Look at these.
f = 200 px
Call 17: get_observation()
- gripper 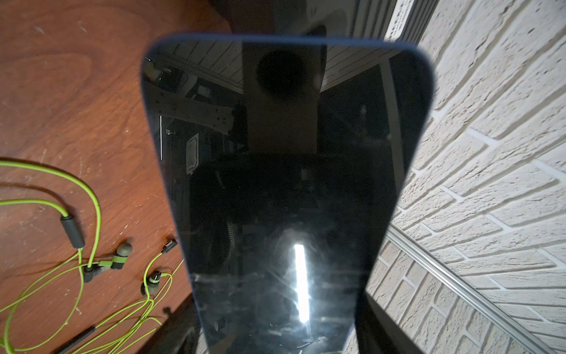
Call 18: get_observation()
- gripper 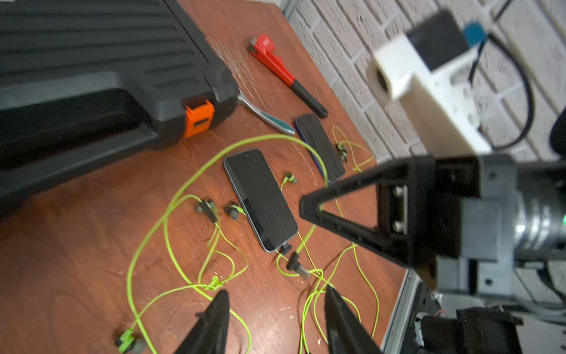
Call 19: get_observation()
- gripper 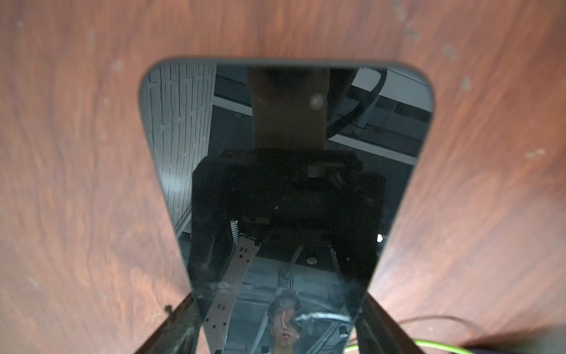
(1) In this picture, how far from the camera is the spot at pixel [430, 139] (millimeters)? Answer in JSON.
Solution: {"result_mm": 61}
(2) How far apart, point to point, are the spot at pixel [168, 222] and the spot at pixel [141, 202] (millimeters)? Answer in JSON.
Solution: {"result_mm": 11}
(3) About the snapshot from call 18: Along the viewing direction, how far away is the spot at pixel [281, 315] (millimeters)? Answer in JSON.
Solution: {"result_mm": 264}
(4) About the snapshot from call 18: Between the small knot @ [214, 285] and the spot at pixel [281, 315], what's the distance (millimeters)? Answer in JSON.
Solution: {"result_mm": 99}
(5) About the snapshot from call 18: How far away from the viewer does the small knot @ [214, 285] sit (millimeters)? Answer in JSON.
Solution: {"result_mm": 236}
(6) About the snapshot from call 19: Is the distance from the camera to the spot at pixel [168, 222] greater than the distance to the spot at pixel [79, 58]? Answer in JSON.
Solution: {"result": true}
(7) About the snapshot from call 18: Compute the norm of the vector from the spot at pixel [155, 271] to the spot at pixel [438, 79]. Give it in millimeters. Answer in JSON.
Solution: {"result_mm": 290}
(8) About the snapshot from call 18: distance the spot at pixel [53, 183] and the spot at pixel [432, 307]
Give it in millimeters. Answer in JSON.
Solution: {"result_mm": 584}
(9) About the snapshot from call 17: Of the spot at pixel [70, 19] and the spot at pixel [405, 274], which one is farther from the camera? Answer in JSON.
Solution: {"result": "spot at pixel [405, 274]"}
